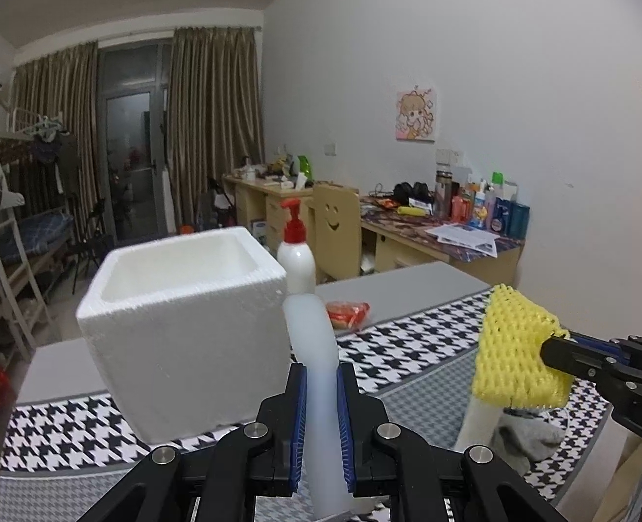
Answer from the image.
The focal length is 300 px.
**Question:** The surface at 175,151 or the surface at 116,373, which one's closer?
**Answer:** Going with the surface at 116,373.

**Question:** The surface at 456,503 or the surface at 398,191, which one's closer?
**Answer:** Going with the surface at 456,503.

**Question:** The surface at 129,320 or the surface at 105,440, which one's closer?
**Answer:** Going with the surface at 129,320.

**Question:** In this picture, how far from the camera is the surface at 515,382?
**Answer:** Close to 13.7 cm.

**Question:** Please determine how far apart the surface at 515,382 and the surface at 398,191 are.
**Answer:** I get 140.4 cm.

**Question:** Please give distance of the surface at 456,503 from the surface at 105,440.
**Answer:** That's roughly 34.8 cm.

